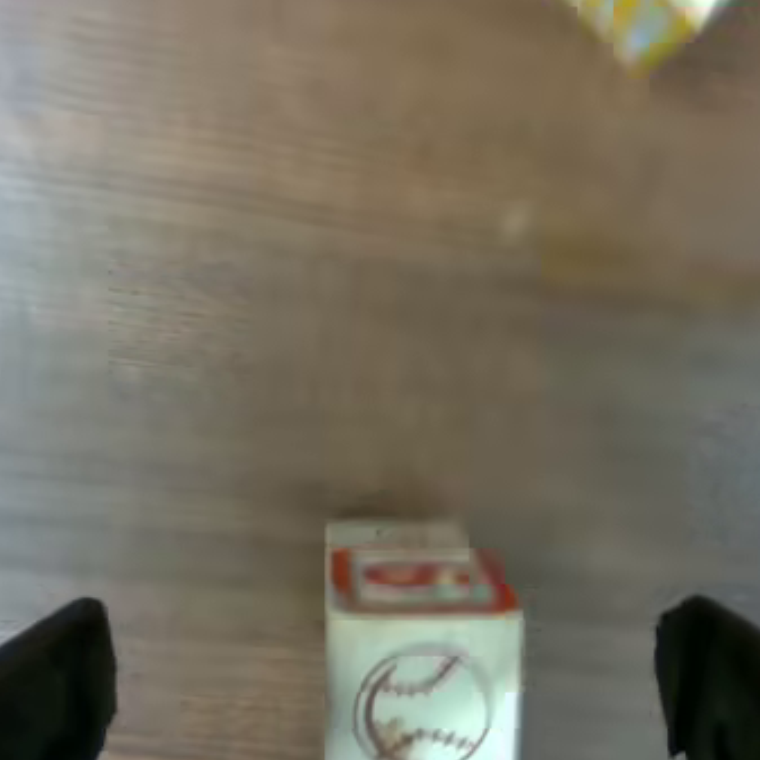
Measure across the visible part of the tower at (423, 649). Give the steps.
Actual span ≈ 2.9 cm
Edge pixels: (325, 649), (522, 649)
Span in pixels = 522 − 325 = 197 px
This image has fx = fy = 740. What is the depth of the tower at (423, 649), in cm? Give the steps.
Distance = focal length × actual span / span in pixels = 740 × 2.9 / 197 = 10.9 cm
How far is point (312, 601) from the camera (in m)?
0.165
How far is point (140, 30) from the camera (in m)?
0.148
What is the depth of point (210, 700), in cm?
16.6
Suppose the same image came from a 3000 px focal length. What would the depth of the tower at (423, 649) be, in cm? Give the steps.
Distance = focal length × actual span / span in pixels = 3000 × 2.9 / 197 = 44.2 cm
